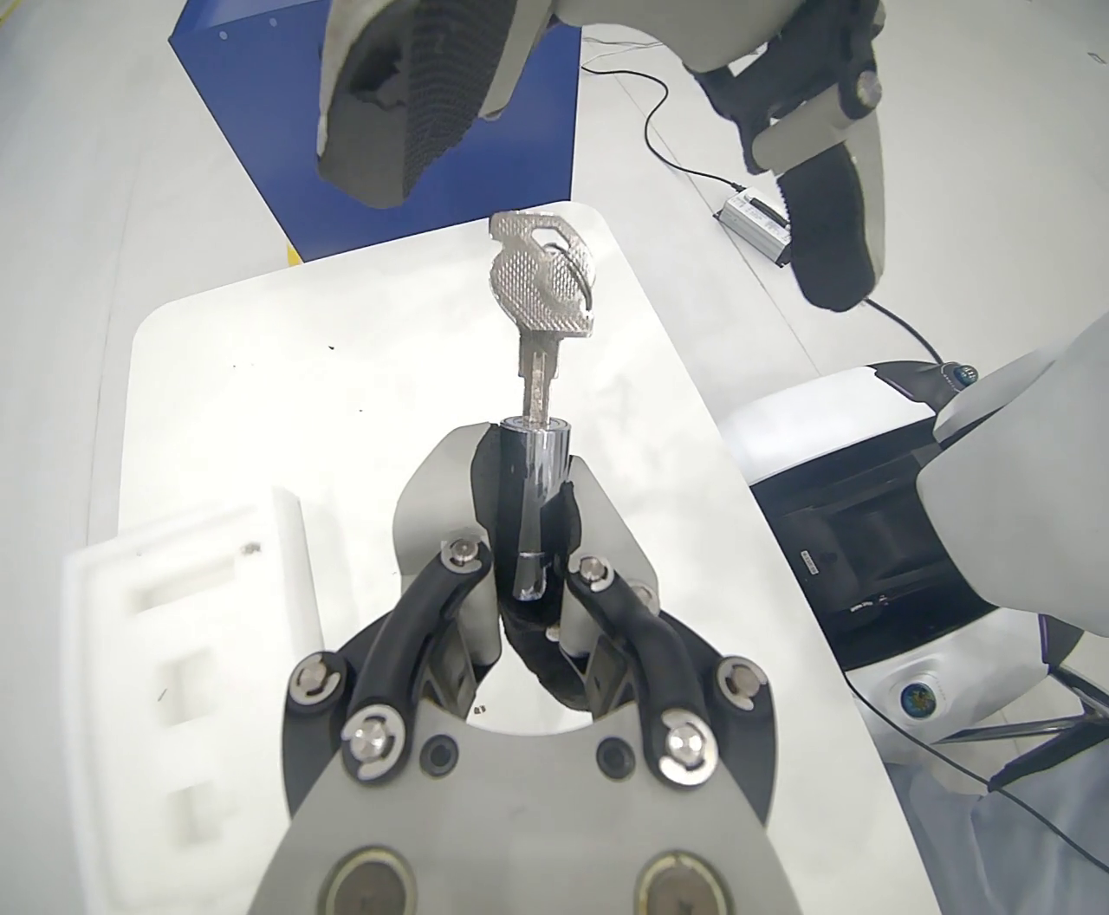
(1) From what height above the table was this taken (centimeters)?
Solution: 37.4
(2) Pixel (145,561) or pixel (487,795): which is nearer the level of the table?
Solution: pixel (145,561)
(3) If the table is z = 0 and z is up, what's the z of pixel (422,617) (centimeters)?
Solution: 29.1
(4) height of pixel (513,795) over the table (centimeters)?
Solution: 30.7
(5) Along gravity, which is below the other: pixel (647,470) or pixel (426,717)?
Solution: pixel (647,470)
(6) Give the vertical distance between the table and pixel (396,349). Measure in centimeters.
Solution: 0.0
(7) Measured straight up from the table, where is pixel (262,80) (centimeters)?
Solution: 16.5
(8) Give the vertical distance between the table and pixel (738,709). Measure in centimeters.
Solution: 29.7
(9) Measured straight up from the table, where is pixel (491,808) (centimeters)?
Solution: 30.8
